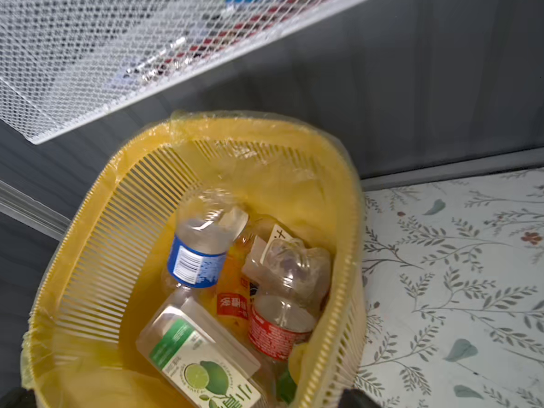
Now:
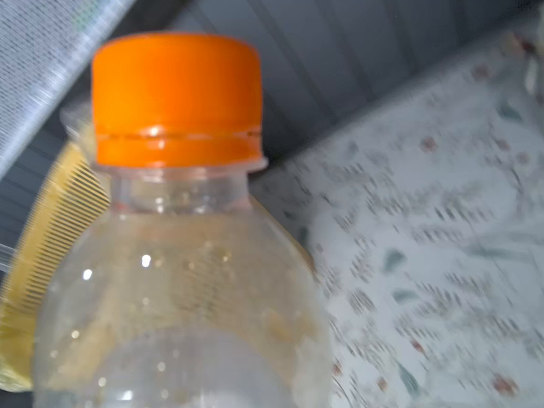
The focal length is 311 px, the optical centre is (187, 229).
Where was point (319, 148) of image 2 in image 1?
[396, 190]
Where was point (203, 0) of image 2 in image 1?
out of view
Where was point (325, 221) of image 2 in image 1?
[388, 278]
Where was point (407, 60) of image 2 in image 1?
[532, 131]
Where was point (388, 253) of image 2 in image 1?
[456, 341]
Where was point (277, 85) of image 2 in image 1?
[386, 114]
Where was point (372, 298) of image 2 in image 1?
[427, 381]
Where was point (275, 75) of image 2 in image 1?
[391, 103]
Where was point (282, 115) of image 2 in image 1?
[371, 144]
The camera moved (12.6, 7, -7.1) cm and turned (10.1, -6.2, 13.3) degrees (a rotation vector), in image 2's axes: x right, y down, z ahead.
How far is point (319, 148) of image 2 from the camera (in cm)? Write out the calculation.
Match in image 1: (396, 190)
Lens distortion: small
With the camera's turn undone = (396, 190) rotated by (-10.1, 6.2, -13.3) degrees = (434, 190)
Parallax in x = 434 - 319 = 115 px
Pixels from centre = 434 - 187 = 247 px
Depth = (focal length * move right - pixels from centre * move ahead) / parallax = (311 * 12.6 - 247 * (-7.1)) / 115 = (3918.6 - (-1753.7)) / 115 = 5672.3 / 115 = 49.3 cm
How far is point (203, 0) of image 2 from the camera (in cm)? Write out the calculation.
Match in image 1: out of view, so can't triangulate
Depth: about 36.0 cm
